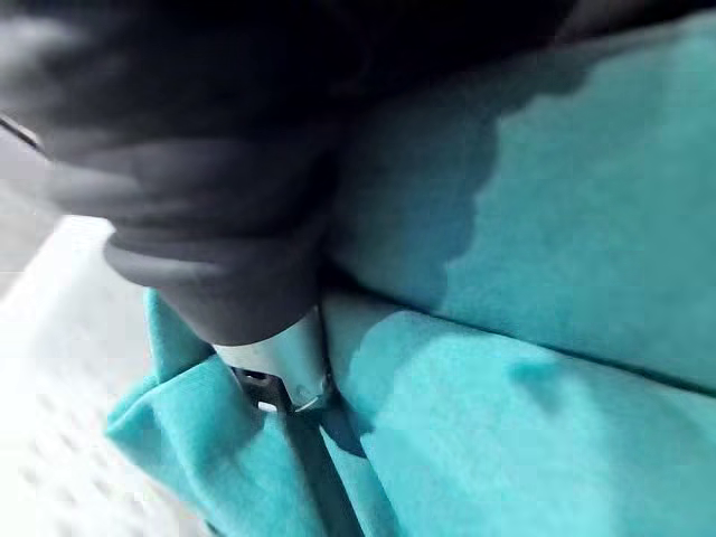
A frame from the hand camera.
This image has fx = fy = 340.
distance from camera to the teal cloth at (538, 393)	59mm
point (613, 189) vs point (264, 488) farther	point (264, 488)
distance camera to point (118, 88)	38mm
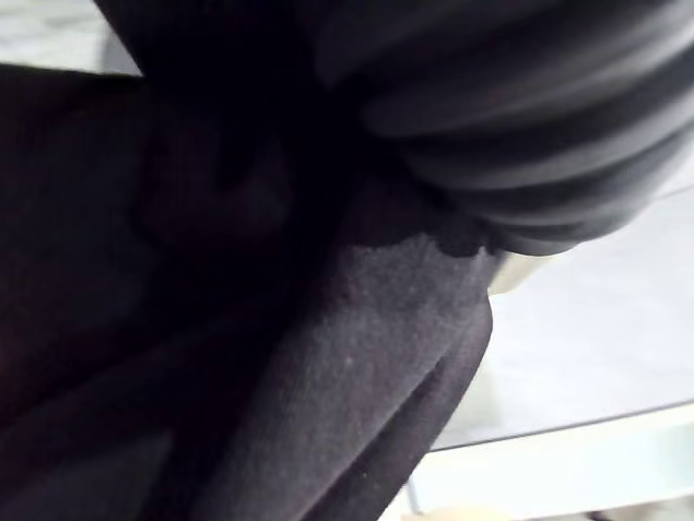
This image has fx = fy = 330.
distance from camera to the garment at (325, 368)	64mm
point (554, 15) vs point (12, 475) farther	point (12, 475)
distance camera to point (298, 397)	62mm
